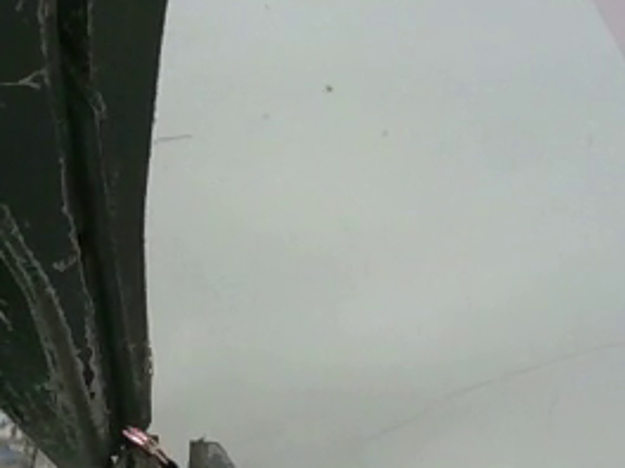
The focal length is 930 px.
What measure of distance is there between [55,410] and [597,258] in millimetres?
548

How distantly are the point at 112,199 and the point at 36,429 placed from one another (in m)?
0.043

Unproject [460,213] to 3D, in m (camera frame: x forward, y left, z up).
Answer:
(0.608, -0.091, 0.011)

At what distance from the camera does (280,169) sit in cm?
56.6

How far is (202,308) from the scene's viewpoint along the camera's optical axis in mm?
496

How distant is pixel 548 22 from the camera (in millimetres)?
737

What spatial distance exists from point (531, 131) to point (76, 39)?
588 mm

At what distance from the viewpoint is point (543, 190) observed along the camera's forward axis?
2.127 feet

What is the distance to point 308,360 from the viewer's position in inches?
20.02

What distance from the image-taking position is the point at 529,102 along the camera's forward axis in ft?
2.248

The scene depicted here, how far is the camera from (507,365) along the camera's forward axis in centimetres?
56.4

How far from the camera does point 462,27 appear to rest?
696mm

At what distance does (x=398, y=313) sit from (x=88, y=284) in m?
0.430

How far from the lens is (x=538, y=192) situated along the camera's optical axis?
0.645 meters

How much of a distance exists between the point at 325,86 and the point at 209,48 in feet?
0.258

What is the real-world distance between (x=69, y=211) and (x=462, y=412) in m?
0.442

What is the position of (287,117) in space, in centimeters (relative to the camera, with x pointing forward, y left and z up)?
(58.8, 1.7, 7.1)

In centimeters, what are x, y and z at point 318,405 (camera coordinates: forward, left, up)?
(49.7, -0.3, -9.2)
